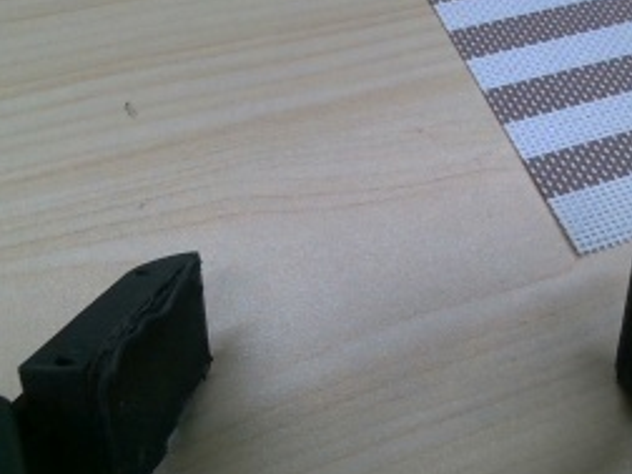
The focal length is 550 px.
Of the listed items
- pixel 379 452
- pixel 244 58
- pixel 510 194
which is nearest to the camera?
pixel 379 452

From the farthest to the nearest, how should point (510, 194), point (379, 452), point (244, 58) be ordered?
point (244, 58), point (510, 194), point (379, 452)

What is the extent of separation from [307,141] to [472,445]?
0.250 feet

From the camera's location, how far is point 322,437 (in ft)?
0.31

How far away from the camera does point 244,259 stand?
116mm

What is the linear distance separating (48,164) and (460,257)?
0.10 metres

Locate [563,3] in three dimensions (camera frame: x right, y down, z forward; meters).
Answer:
(0.069, -0.065, 0.149)

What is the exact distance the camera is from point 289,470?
0.09 m

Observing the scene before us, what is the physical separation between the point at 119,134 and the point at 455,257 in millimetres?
85

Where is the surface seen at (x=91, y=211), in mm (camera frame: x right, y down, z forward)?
(-49, -5, 125)

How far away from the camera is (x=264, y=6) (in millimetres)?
157

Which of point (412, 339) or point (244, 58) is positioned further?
point (244, 58)

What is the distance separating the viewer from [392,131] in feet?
0.43

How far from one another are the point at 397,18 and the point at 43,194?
0.327 feet

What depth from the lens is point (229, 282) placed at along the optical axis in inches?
4.46

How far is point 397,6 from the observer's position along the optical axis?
153 mm

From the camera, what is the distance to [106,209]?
12.5 centimetres

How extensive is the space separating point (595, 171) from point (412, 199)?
0.04 meters

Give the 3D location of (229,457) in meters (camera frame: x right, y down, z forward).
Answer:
(-0.015, 0.039, 0.095)

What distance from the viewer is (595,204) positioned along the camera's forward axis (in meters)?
0.12

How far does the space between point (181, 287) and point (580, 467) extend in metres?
0.07

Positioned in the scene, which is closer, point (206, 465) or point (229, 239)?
point (206, 465)

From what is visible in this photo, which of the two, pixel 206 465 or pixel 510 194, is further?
pixel 510 194
